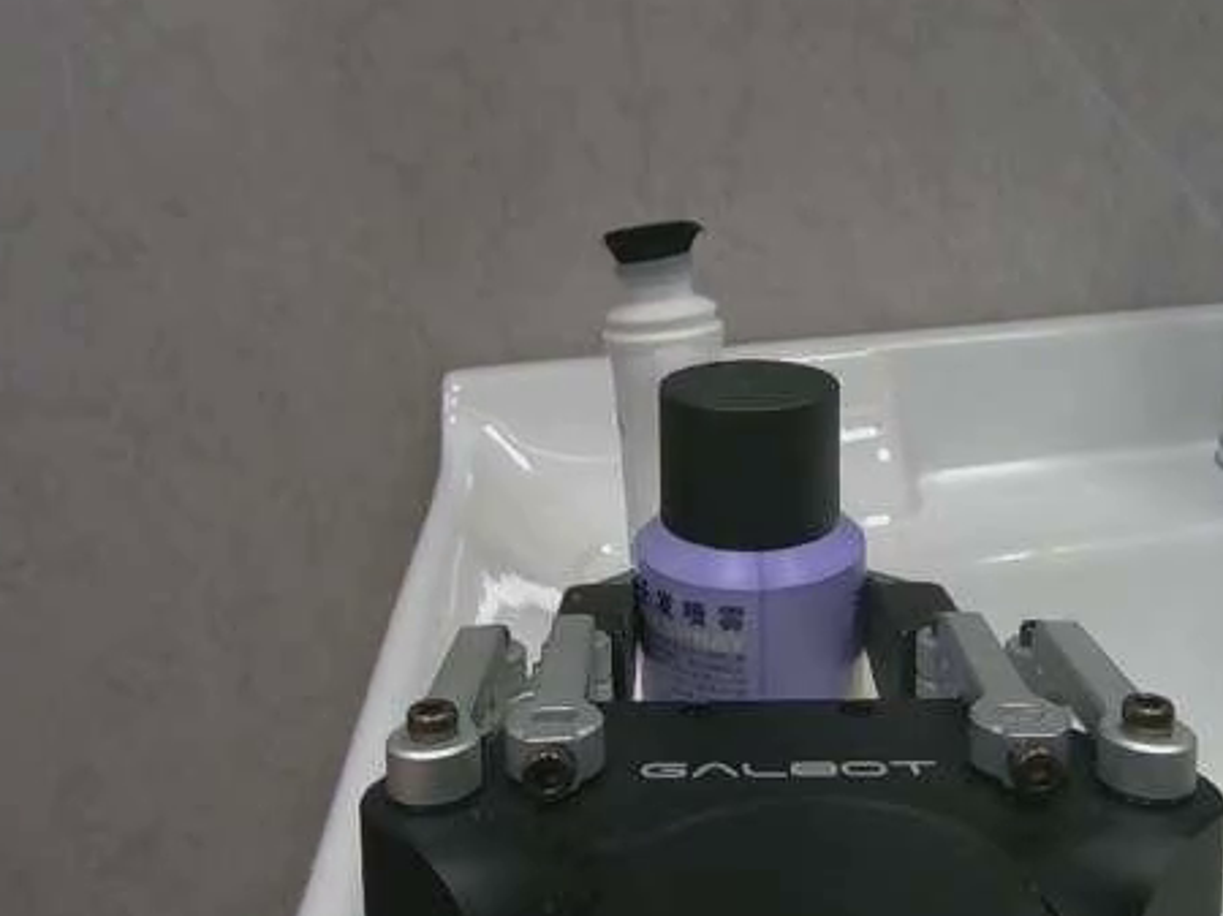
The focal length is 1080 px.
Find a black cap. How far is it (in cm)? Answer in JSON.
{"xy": [751, 428], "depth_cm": 19.9}
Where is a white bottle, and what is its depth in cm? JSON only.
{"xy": [667, 327], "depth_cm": 34.2}
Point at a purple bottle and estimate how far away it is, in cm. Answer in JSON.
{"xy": [751, 558], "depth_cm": 20.1}
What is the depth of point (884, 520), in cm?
48.5
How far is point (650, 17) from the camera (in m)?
0.499
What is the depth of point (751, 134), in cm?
51.8
